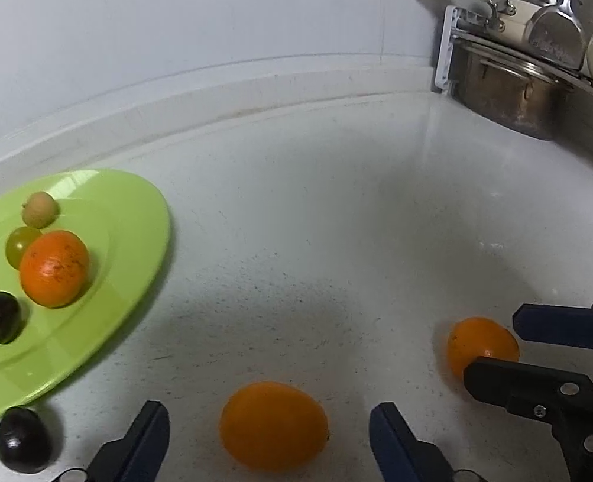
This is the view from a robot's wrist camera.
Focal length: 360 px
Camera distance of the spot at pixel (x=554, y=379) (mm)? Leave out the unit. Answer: 91
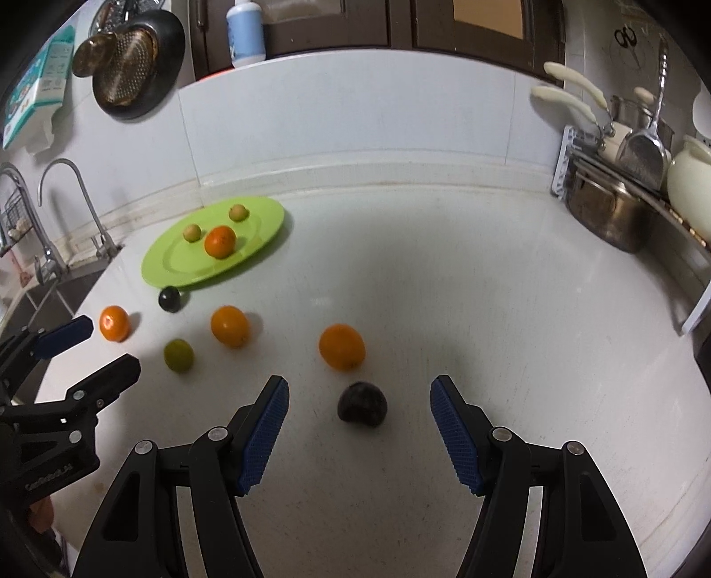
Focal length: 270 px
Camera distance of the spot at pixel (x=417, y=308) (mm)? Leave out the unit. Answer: 238
